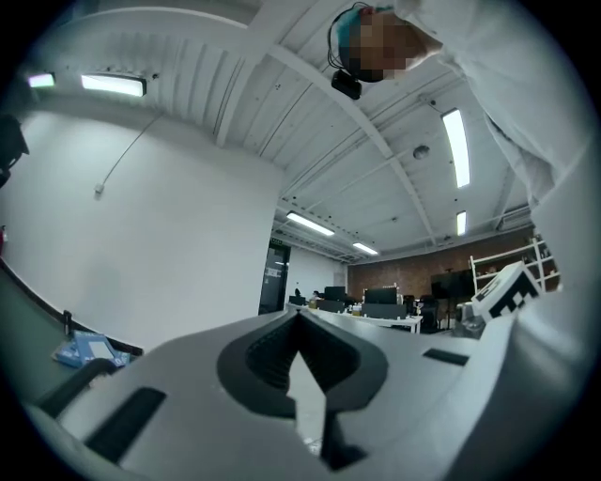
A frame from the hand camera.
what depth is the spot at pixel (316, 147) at Looks like 1.586 m.
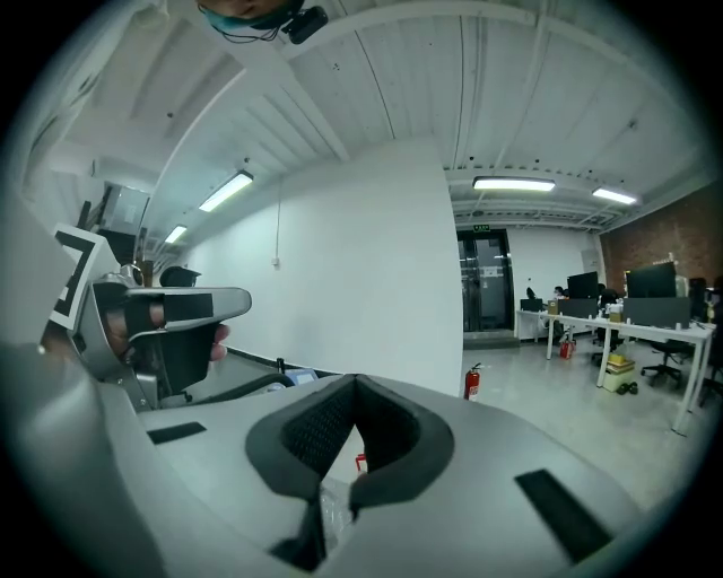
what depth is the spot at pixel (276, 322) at Looks like 1.808 m.
